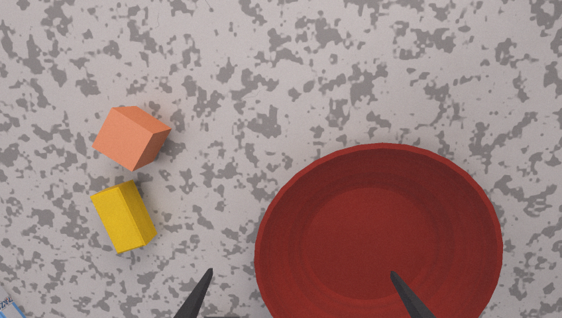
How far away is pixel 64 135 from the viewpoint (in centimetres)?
19.0

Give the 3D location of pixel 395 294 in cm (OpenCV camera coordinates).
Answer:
(7.5, 8.9, 19.8)

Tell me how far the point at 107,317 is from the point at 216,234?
10.5 centimetres

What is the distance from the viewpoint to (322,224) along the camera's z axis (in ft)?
0.625

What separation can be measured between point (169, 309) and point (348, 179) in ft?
0.510

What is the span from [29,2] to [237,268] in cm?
20.4

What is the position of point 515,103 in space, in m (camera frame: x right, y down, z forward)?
(0.136, -0.032, 0.174)

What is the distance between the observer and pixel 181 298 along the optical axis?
21.1cm

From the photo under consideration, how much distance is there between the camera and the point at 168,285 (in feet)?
0.686

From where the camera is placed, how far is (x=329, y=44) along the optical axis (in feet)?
0.564

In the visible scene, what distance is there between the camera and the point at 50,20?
17.6 centimetres

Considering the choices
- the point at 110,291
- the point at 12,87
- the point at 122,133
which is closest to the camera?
the point at 122,133

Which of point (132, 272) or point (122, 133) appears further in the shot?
point (132, 272)

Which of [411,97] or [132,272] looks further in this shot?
[132,272]

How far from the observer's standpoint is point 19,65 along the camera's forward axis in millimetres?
182

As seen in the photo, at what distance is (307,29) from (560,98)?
15.0 cm

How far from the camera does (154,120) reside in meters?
0.180
